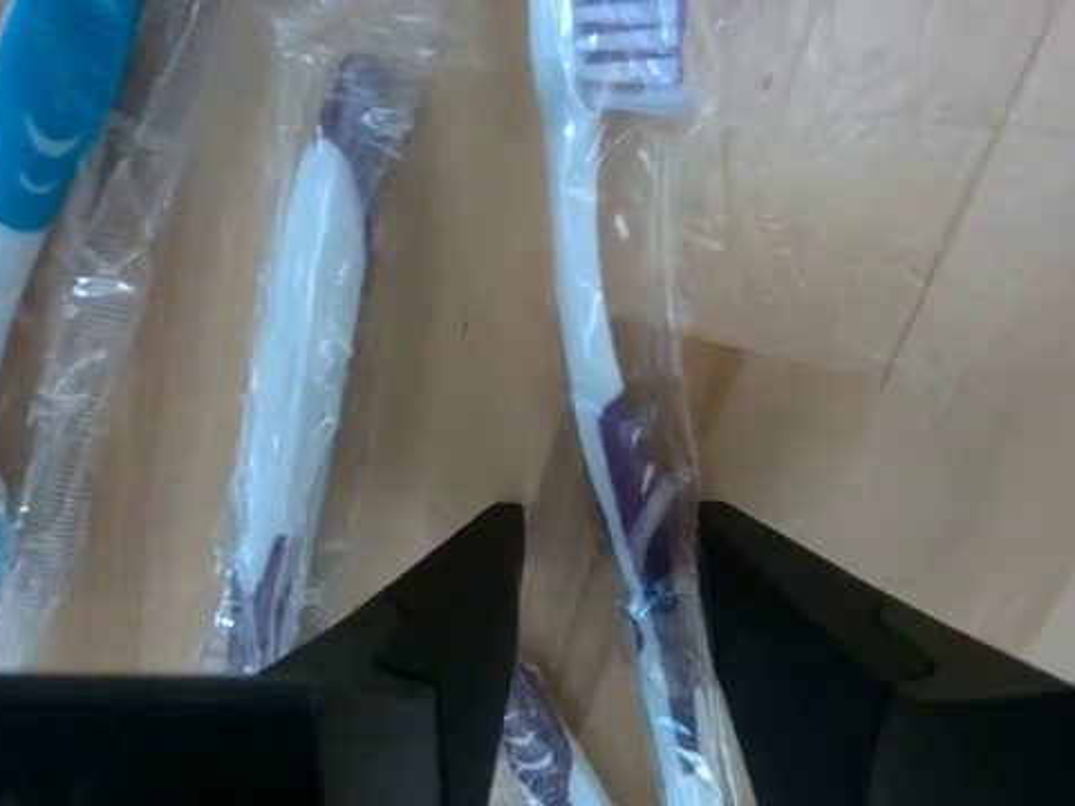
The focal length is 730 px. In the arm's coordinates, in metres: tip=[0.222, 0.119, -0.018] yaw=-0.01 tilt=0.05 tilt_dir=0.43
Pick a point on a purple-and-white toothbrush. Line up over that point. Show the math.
Purple-and-white toothbrush: pixel (612, 383)
Where the gripper would land: (607, 529)
Gap right in the picture ≈ -0.001 m
Gap up in the picture ≈ 0.026 m
Picture right, in the arm's axes = (cos(yaw), sin(yaw)) = (cos(-0.01), sin(-0.01)) = (1.000, -0.010)
Picture up, in the arm's axes = (-sin(yaw), cos(yaw)) = (0.010, 1.000)
Move = gap right × picture right + gap up × picture up = -0.001 × (1.000, -0.010) + 0.026 × (0.010, 1.000) = (-0.001, 0.026) m
Target = tip + move = (0.222, 0.119) + (-0.001, 0.026) = (0.221, 0.145) m
Distance to move = √((-0.001)² + 0.026²) = 0.026 m
Lined up already (within 0.02 m)? 0.026 ≥ 0.02, so no
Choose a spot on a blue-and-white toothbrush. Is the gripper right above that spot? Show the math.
Blue-and-white toothbrush: pixel (5, 292)
Where the gripper would land: (607, 529)
Gap right in the picture ≈ -0.075 m
Gap up in the picture ≈ 0.038 m
Picture right, in the arm's axes = (cos(yaw), sin(yaw)) = (cos(-0.01), sin(-0.01)) = (1.000, -0.010)
Picture up, in the arm's axes = (-sin(yaw), cos(yaw)) = (0.010, 1.000)
Move = gap right × picture right + gap up × picture up = -0.075 × (1.000, -0.010) + 0.038 × (0.010, 1.000) = (-0.075, 0.039) m
Target = tip + move = (0.222, 0.119) + (-0.075, 0.039) = (0.147, 0.158) m
Distance to move = √((-0.075)² + 0.039²) = 0.085 m
Lined up (within 0.02 m)? 0.085 ≥ 0.02, so no
